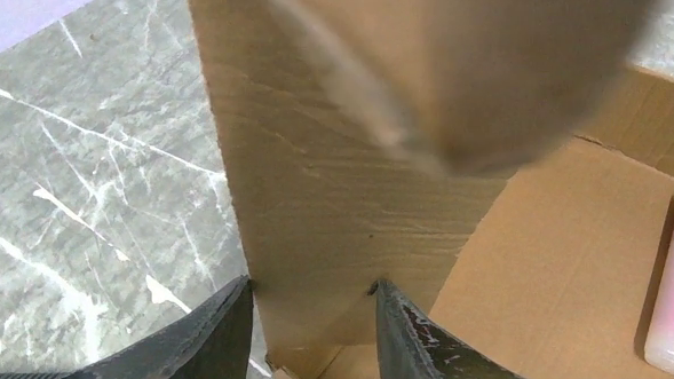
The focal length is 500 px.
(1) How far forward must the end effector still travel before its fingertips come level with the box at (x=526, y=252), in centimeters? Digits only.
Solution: 9.1
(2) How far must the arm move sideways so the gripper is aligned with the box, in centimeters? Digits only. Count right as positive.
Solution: +11.7
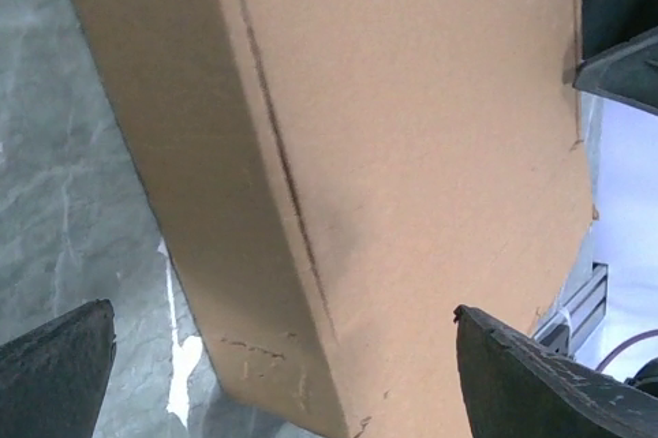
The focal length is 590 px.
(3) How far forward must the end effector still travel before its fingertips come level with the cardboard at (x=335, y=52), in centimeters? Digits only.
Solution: 6.3
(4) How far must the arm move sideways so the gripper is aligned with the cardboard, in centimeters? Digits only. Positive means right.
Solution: +1.3
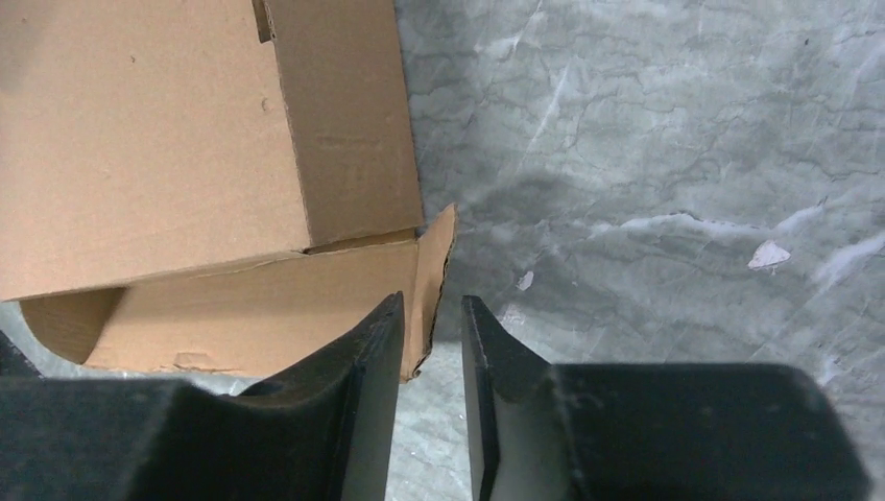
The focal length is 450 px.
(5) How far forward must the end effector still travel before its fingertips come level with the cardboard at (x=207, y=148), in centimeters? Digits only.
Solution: 3.7
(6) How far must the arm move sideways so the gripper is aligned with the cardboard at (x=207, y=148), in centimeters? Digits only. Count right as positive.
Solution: -7.3
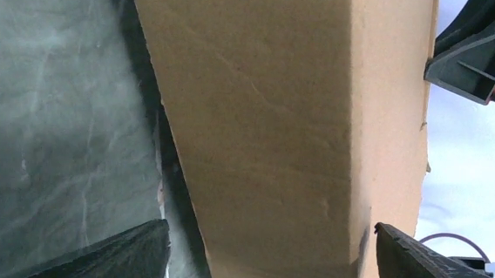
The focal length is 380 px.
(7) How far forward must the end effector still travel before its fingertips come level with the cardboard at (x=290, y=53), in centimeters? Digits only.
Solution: 0.6
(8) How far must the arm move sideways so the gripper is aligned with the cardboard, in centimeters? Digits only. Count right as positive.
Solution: +0.7
